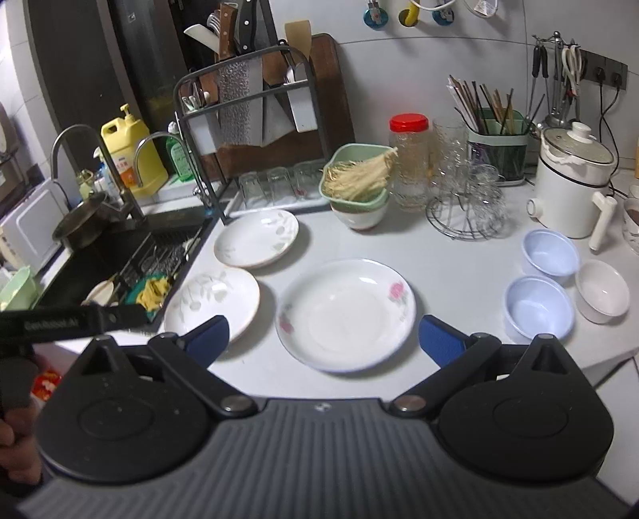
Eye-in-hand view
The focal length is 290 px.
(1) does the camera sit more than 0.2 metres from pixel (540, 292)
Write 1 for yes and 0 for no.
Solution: 1
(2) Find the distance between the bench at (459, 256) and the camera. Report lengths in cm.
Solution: about 49.3 centimetres
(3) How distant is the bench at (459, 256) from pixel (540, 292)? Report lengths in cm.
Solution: about 16.5 centimetres
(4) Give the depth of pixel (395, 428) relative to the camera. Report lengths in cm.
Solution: about 4.7 centimetres
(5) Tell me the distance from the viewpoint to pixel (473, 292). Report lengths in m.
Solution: about 0.428 metres
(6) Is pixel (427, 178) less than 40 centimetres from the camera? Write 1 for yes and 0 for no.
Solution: 0
